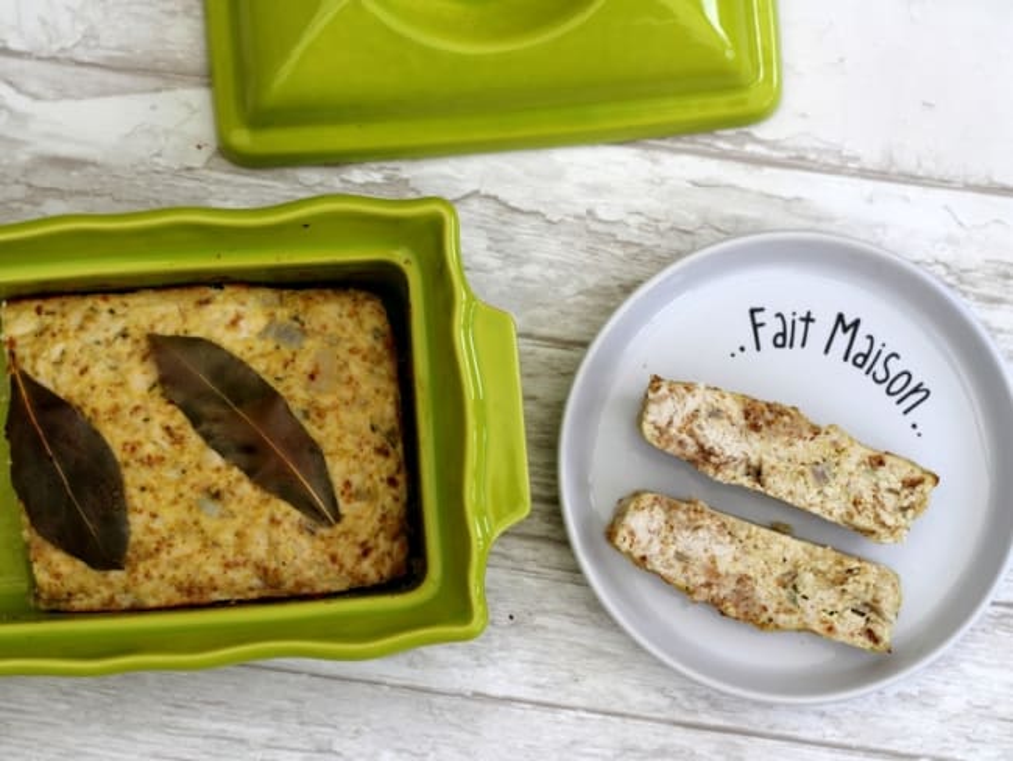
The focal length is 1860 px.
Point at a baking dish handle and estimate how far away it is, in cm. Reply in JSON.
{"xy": [497, 423], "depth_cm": 56.2}
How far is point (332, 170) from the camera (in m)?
0.612
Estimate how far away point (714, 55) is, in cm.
59.6
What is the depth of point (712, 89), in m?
0.606
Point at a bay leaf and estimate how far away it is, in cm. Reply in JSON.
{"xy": [245, 421], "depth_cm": 56.5}
